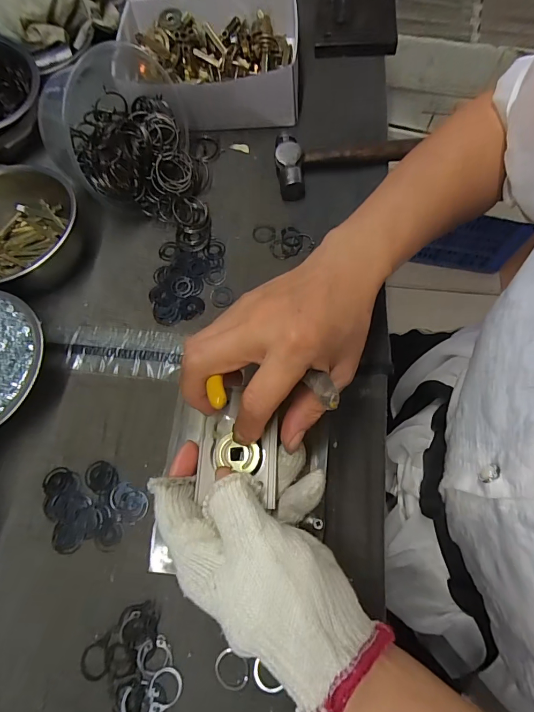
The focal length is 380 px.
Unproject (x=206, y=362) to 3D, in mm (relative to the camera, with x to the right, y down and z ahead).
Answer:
(-32, 4, 199)

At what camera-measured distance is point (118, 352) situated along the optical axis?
0.345 metres

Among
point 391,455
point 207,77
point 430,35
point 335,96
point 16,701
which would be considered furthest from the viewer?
point 430,35

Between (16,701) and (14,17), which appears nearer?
(16,701)

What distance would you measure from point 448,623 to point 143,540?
26.3 cm

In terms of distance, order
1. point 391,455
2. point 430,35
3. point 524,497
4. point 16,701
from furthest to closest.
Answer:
point 430,35 > point 391,455 > point 16,701 > point 524,497

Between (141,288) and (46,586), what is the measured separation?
0.254m

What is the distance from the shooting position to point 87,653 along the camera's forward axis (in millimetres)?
258

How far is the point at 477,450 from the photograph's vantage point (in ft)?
0.738

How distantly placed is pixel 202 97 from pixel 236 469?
37.7 cm

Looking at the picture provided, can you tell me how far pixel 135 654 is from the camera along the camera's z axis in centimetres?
25.7

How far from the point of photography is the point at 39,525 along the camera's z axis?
0.958 feet

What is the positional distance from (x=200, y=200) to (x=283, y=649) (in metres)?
0.390

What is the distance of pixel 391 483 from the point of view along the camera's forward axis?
0.392 m

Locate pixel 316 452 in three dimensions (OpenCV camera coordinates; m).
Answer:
(0.038, 0.075, 0.291)

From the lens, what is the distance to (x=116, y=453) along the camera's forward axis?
1.027 ft

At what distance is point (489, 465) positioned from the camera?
0.213 metres

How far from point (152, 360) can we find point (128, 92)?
28.3 cm

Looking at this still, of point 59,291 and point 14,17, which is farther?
point 14,17

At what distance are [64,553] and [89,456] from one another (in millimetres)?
71

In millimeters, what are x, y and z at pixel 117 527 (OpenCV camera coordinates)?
(-114, 131, 289)

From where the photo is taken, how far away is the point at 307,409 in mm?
226

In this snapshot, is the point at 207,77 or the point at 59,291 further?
the point at 207,77
